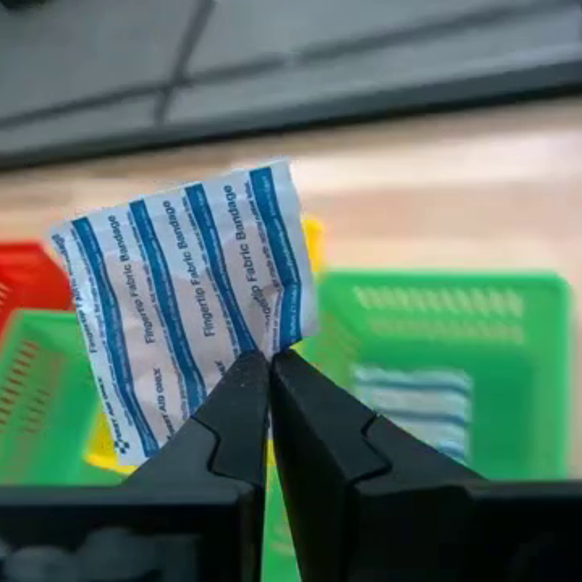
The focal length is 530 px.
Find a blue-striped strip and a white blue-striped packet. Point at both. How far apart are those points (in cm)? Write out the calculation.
Blue-striped strip: at (113, 341), depth ≈ 12.7 cm
White blue-striped packet: at (186, 259), depth ≈ 11.9 cm
Offset across the image ≈ 2.6 cm
Depth offset = 12.7 - 11.9 = 0.8 cm
Total distance = sqrt(offset across the image^2 + depth offset^2) = sqrt(2.6^2 + 0.8^2) = 2.7 cm
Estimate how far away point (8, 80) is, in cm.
293.3
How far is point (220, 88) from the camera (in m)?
2.005
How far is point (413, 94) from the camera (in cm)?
35.7
